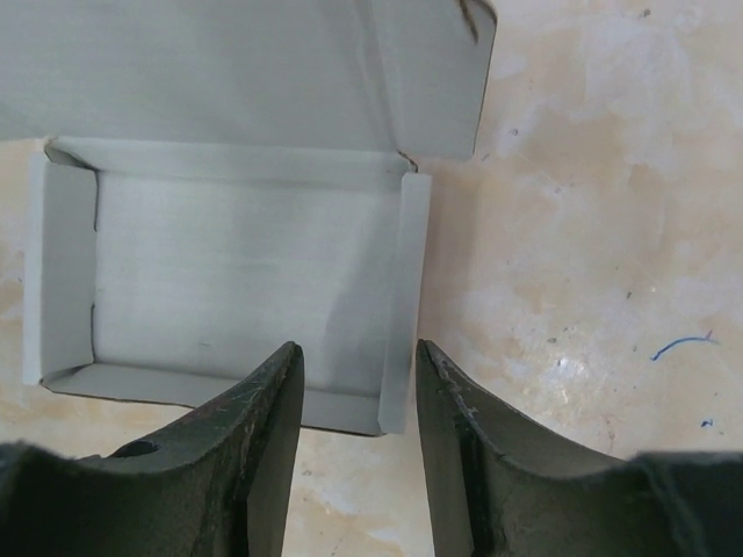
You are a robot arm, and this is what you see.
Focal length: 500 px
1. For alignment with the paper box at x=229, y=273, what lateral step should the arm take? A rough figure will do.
Taken left-right from the claw, the paper box at x=229, y=273 is located 5 cm to the left.
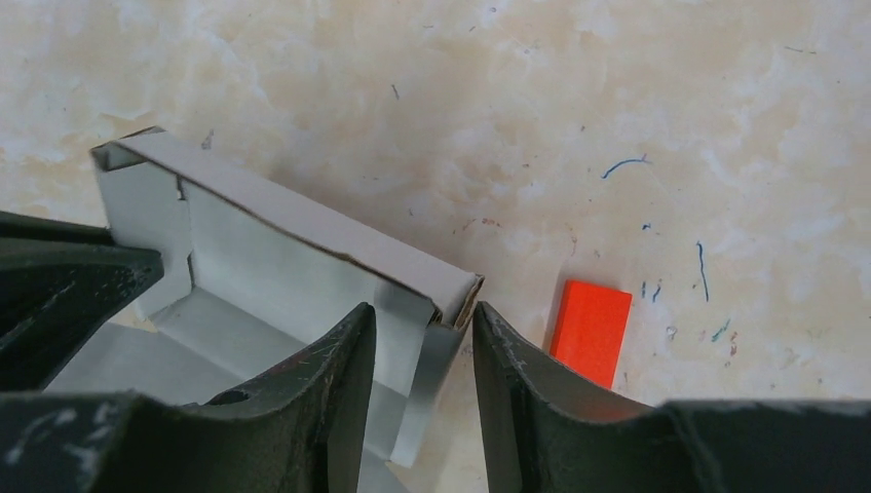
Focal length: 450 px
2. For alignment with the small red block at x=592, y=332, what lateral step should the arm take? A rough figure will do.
Taken left-right from the claw, the small red block at x=592, y=332 is located 7 cm to the right.
